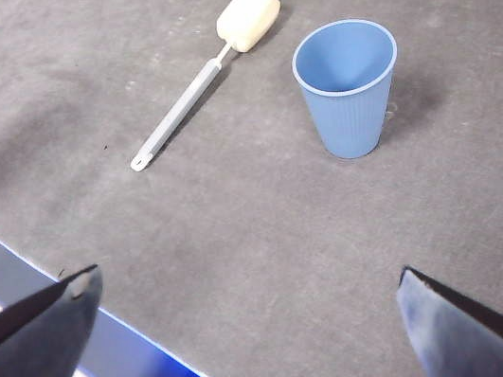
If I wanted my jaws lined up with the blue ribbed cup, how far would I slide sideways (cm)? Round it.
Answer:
8 centimeters to the right.
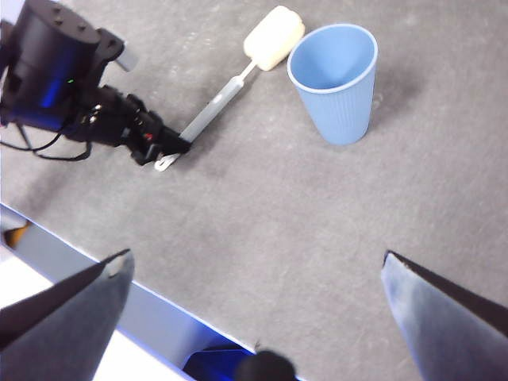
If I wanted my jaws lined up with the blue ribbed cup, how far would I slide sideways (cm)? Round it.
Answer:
8 centimeters to the right.
